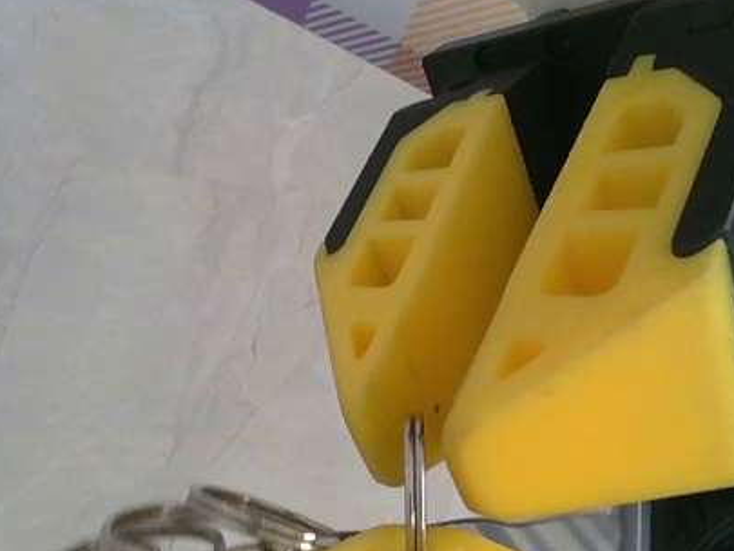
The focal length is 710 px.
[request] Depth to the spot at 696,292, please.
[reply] 7.3cm
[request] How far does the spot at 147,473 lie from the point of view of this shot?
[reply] 35.0cm
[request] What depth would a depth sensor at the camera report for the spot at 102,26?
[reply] 51.9cm
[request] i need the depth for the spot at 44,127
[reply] 45.0cm
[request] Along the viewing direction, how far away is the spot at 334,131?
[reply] 54.3cm
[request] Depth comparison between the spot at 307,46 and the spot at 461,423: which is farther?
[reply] the spot at 307,46
